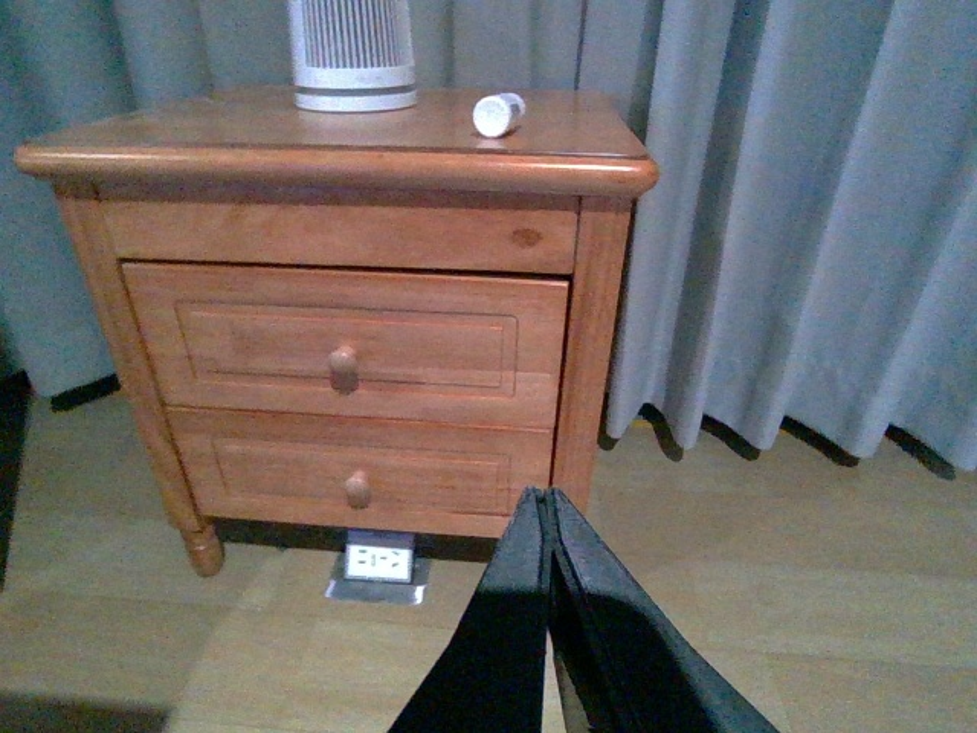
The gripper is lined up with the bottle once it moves 0.2 centimeters left and 0.9 centimeters up.
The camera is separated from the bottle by 46.6 centimeters.
